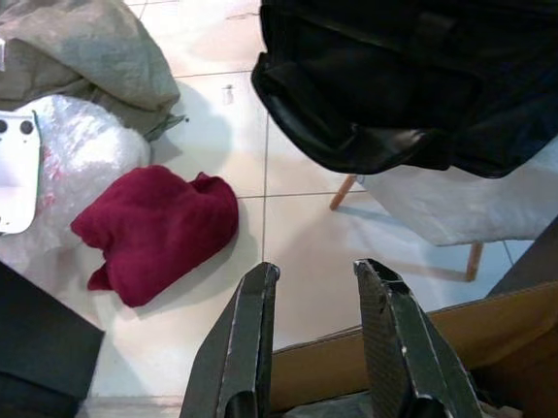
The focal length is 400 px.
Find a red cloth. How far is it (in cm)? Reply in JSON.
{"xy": [155, 223], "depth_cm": 81.6}
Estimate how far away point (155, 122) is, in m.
1.119
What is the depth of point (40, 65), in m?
0.851
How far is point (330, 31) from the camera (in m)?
0.476
